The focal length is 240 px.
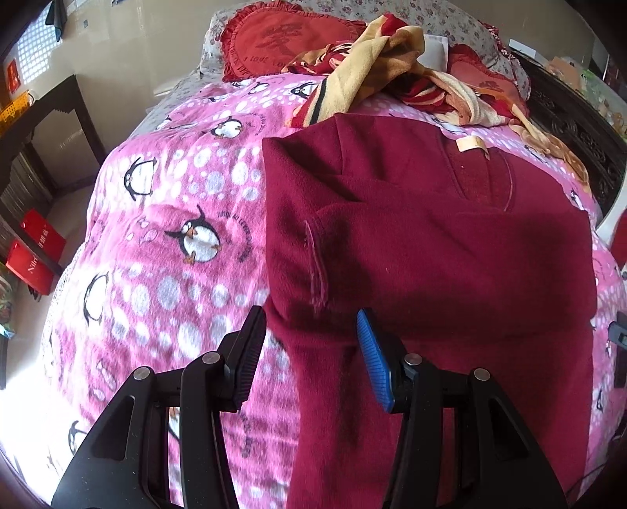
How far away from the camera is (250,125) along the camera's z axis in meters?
0.223

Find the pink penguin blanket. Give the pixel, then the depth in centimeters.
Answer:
[167,219], 18.4 centimeters

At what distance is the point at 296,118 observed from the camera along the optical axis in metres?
0.208

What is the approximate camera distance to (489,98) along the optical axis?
312 millimetres

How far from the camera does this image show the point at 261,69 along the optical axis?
0.466 metres

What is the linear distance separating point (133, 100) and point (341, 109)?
1371mm

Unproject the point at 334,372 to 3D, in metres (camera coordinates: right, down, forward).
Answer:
(0.015, 0.070, 0.133)

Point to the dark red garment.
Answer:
(431,243)

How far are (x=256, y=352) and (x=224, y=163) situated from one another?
175 mm

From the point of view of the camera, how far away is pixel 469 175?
0.191m

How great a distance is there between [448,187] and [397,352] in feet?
0.576

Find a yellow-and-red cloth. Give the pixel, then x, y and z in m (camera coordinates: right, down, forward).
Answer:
(376, 58), at (0.078, -0.232, 0.205)

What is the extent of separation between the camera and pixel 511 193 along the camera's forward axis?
18.8cm

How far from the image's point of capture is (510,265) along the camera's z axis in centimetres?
15.7

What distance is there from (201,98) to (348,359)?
493 millimetres

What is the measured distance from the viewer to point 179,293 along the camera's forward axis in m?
0.153

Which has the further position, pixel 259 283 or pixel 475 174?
pixel 475 174

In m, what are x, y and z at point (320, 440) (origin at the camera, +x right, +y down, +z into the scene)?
(0.006, 0.109, 0.113)

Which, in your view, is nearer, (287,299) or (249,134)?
(287,299)

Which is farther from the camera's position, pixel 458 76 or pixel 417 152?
pixel 458 76
